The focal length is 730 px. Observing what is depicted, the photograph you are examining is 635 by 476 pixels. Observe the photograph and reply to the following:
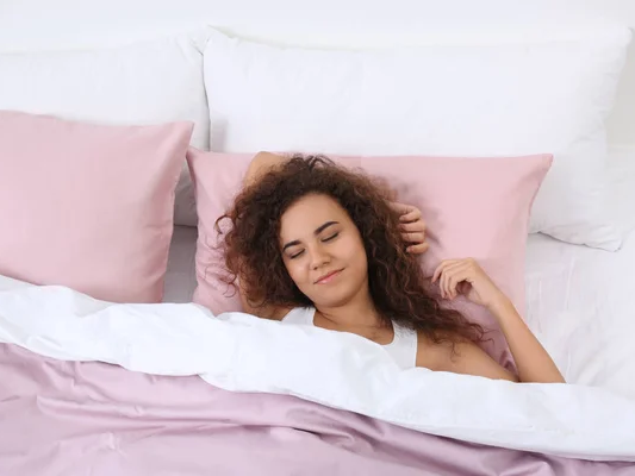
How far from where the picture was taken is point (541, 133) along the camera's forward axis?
145 centimetres

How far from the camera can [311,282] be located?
1.27 meters

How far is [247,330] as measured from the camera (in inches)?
44.4

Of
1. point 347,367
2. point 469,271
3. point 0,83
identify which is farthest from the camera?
point 0,83

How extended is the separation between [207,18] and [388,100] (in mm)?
482

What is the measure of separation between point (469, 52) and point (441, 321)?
0.58 meters

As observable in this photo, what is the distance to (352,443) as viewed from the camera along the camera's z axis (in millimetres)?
1047

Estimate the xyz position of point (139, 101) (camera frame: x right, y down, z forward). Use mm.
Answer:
(-385, -296, 1582)

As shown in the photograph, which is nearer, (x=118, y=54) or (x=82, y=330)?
(x=82, y=330)

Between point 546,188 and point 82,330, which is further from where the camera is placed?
point 546,188

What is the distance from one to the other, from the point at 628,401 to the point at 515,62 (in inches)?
29.2

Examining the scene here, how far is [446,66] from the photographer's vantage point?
1.50 meters

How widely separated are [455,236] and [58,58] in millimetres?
974

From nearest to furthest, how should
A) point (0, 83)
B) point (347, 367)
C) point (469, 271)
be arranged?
point (347, 367) < point (469, 271) < point (0, 83)

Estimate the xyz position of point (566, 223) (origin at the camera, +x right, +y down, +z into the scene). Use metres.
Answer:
(0.51, -0.03, 1.50)

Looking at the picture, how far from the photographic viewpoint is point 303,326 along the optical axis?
1.13 meters

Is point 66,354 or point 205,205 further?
point 205,205

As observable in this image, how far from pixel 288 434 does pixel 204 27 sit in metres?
1.00

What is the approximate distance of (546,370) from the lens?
3.93 ft

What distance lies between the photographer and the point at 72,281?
1.37 meters

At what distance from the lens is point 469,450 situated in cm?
103

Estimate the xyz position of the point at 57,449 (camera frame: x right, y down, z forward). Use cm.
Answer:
(-39, 32, 109)

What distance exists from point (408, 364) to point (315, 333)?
0.24 metres
